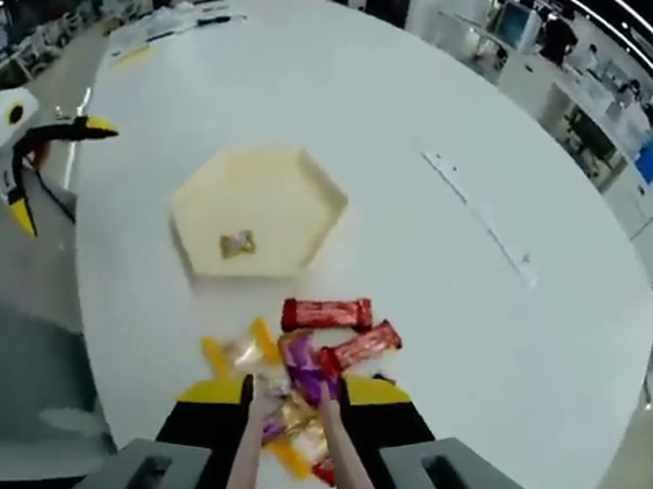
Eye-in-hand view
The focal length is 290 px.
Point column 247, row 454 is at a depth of 2.2 inches.
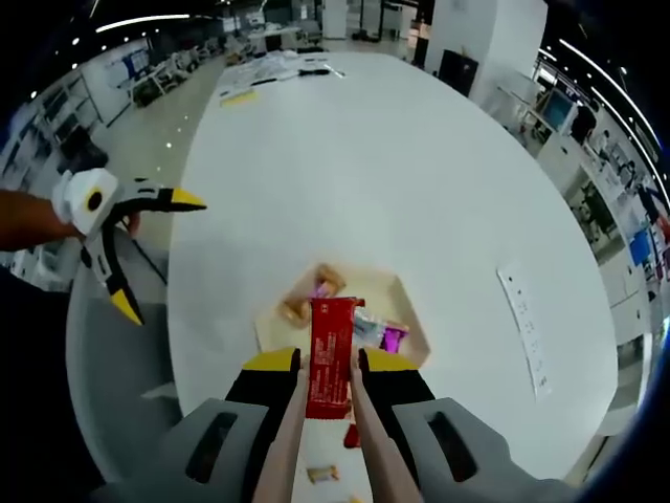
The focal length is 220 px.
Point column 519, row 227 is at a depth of 15.0 inches.
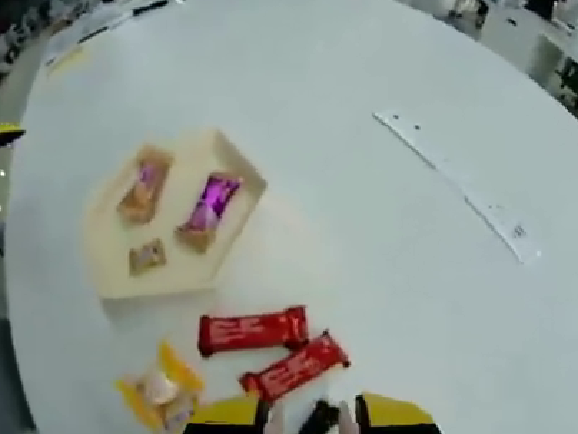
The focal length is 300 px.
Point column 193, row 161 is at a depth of 14.1 inches.
